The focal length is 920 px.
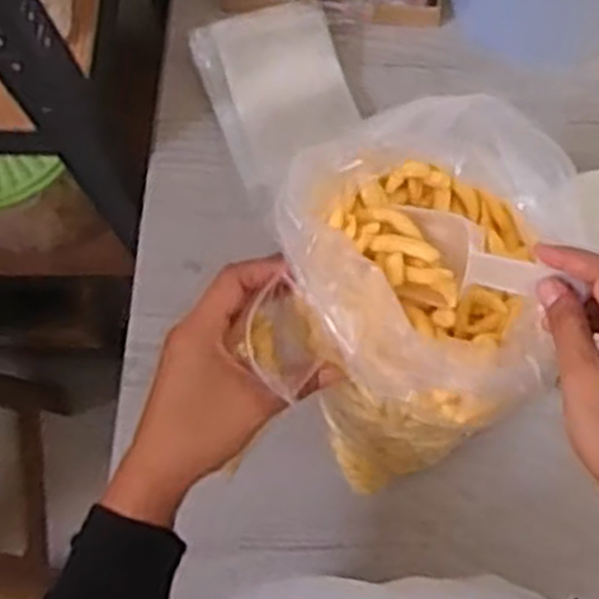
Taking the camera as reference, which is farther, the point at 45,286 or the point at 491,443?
the point at 45,286

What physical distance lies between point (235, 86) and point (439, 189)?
293 mm

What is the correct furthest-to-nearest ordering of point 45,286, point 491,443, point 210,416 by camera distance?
point 45,286 > point 491,443 > point 210,416

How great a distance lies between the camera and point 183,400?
511 millimetres

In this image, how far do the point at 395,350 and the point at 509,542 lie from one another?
278mm

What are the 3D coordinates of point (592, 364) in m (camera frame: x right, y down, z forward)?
(0.147, 0.033, 0.448)

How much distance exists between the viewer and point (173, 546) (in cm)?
55.7

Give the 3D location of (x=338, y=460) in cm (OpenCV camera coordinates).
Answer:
(3.1, 12.7, 72.8)

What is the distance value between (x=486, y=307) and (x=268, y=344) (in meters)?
0.138

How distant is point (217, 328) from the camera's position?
51.6 cm

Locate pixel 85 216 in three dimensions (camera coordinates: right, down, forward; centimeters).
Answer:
(-24.3, -9.6, 109.1)

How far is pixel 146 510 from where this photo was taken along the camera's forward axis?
0.504m

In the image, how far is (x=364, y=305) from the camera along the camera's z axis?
0.529 m

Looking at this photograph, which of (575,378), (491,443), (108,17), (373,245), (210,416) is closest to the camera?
(575,378)

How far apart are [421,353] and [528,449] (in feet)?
0.788

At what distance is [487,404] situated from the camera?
511 mm

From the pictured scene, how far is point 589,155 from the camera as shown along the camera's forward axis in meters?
0.839

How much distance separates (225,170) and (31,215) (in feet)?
0.988

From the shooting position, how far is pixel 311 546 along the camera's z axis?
733 millimetres

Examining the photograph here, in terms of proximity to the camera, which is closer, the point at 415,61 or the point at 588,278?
the point at 588,278

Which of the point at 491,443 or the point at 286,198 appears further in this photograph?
the point at 491,443

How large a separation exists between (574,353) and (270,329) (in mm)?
192

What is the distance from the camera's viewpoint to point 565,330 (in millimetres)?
463
